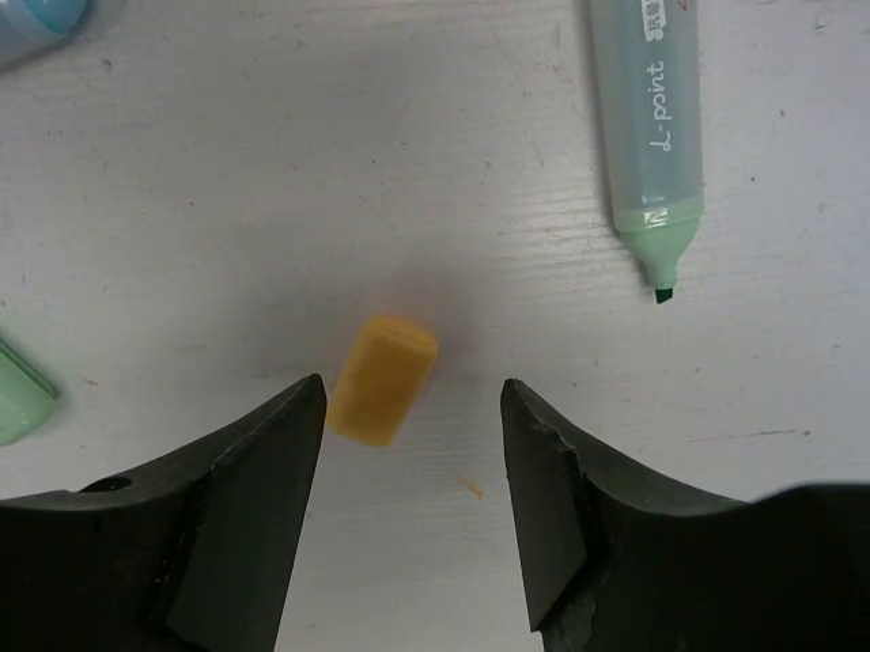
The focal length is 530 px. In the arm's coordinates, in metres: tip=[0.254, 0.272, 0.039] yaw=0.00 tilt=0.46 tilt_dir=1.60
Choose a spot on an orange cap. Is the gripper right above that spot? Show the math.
Orange cap: at (381, 379)
Going straight down, the gripper lands at: (415, 376)
Offset right in the image ~ -0.010 m
Offset up in the image ~ -0.001 m
Image right, in the arm's axes = (cos(yaw), sin(yaw)) = (cos(0.00), sin(0.00)) = (1.000, 0.000)
Image up, in the arm's axes = (-sin(yaw), cos(yaw)) = (0.000, 1.000)
Move = offset right * image right + offset up * image up = -0.010 * (1.000, 0.000) + (-0.001) * (0.000, 1.000) = (-0.010, -0.001) m
Goal = tip + move = (0.254, 0.272) + (-0.010, -0.001) = (0.244, 0.271) m
Length of the move = sqrt((-0.010)**2 + (-0.001)**2) = 0.010 m
Lined up (within 0.02 m)? 0.010 < 0.02, so yes
